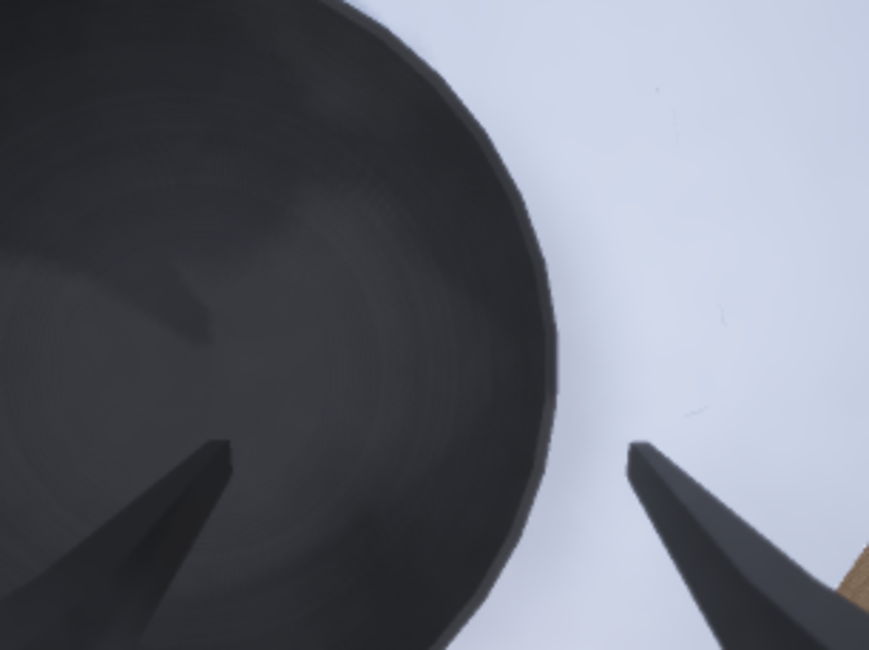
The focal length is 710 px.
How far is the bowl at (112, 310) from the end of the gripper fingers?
11.0 cm.
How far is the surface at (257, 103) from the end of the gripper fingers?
11.0 cm.
